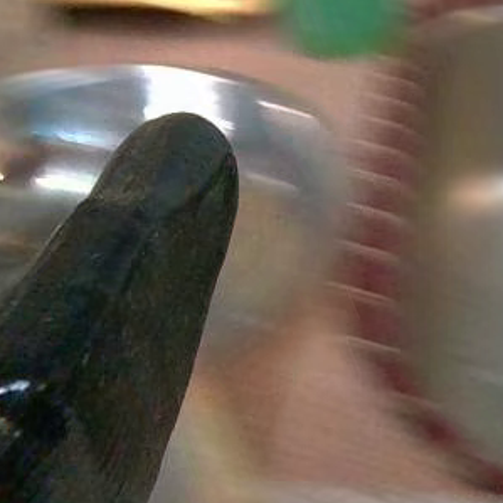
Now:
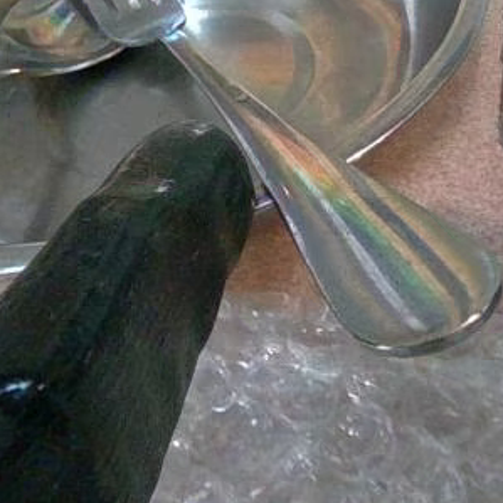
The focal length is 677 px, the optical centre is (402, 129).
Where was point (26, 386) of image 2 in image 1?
on the gripper
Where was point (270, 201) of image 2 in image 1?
hidden
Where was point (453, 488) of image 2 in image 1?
out of view
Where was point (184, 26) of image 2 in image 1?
hidden
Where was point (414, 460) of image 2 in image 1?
out of view
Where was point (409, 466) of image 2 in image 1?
out of view
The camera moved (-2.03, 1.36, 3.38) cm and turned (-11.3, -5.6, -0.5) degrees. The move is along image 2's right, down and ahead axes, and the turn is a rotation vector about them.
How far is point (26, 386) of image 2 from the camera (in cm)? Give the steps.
Match in image 1: it moves with the camera, so can't triangulate
Estimated depth ≈ 5.5 cm
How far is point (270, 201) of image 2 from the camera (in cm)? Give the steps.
Match in image 1: hidden, so can't triangulate
Estimated depth ≈ 11.9 cm
